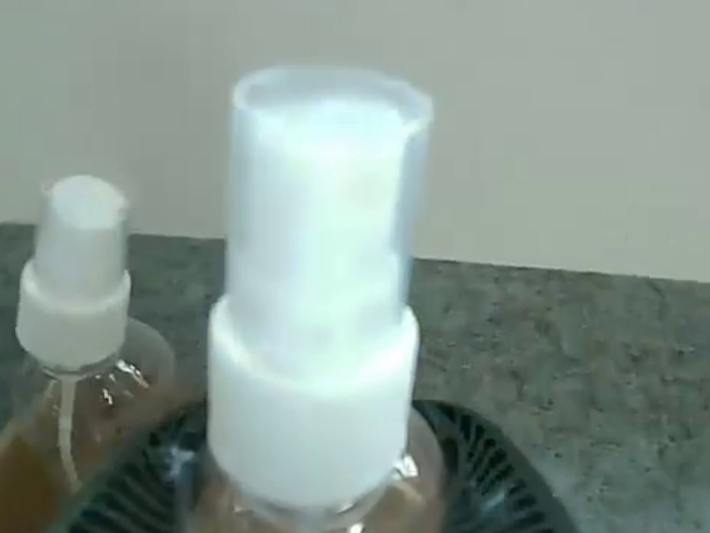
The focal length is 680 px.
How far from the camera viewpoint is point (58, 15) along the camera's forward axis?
0.852 feet

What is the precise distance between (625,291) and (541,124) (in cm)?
9.3

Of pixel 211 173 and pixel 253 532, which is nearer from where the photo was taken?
pixel 253 532

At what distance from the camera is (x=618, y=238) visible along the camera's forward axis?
0.305 m

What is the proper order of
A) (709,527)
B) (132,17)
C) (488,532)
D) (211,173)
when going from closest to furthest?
1. (488,532)
2. (709,527)
3. (132,17)
4. (211,173)

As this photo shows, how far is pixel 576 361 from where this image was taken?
0.284 meters

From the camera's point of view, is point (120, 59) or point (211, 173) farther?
point (211, 173)

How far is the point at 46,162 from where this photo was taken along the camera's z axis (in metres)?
0.309

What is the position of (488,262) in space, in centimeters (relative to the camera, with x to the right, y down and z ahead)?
(6.3, -0.2, 32.2)

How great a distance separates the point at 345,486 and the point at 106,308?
7.0cm

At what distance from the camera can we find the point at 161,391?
0.557ft

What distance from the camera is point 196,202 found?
1.037 ft

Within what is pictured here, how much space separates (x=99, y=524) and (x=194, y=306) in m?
0.216

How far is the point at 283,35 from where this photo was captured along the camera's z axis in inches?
10.05

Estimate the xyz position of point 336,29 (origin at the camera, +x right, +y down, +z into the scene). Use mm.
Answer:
(-7, -87, 252)

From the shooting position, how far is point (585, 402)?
0.885ft

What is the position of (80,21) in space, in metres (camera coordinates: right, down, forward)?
(-0.104, -0.092, 0.260)

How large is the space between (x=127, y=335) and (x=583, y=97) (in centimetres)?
18.9

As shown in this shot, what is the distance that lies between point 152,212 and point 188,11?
0.341ft

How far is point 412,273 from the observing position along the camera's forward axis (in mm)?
316

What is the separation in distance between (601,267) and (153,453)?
0.262 m

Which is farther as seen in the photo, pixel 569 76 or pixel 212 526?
pixel 569 76

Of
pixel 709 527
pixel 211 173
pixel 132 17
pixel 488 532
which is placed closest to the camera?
pixel 488 532
